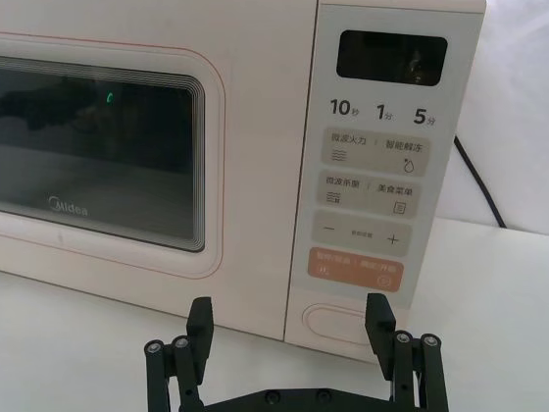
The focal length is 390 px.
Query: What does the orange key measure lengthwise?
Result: 5.7 centimeters
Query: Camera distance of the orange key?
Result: 23.7 centimeters
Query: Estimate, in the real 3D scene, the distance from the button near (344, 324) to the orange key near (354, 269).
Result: 4.4 centimeters
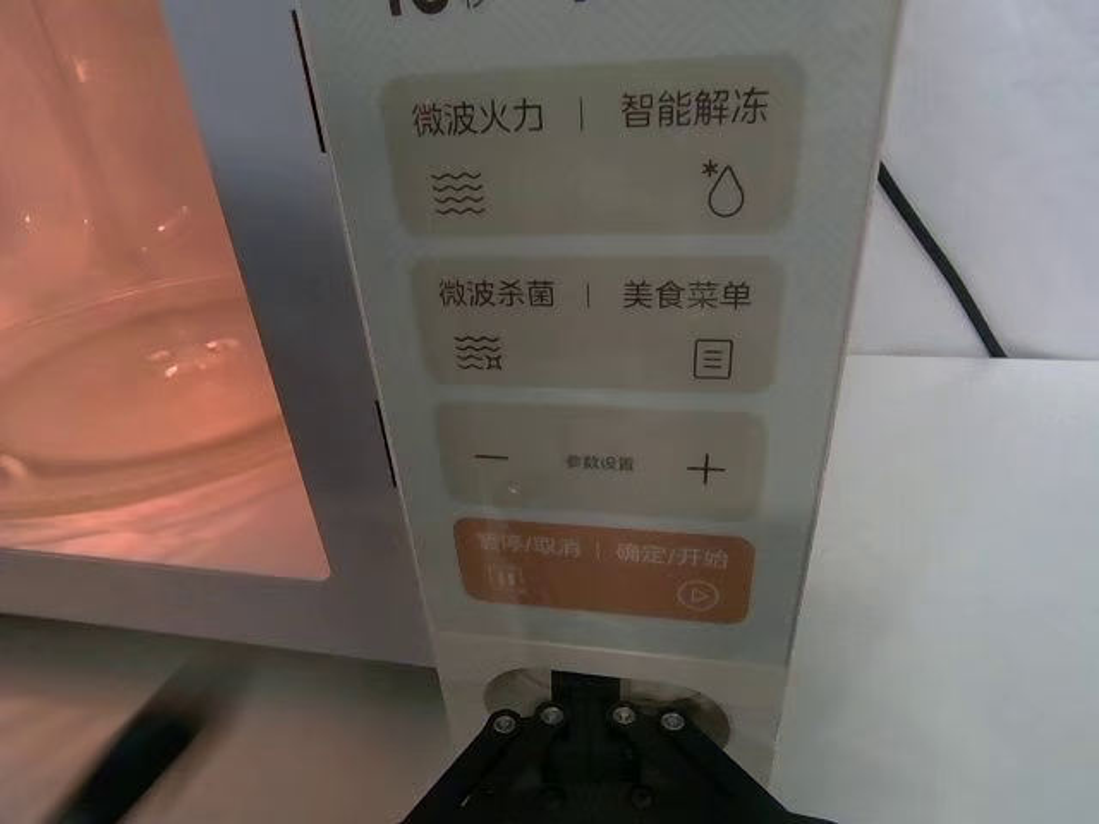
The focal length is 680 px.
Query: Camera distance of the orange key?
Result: 13.2 centimeters
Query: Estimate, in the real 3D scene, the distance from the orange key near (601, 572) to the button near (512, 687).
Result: 3.8 centimeters
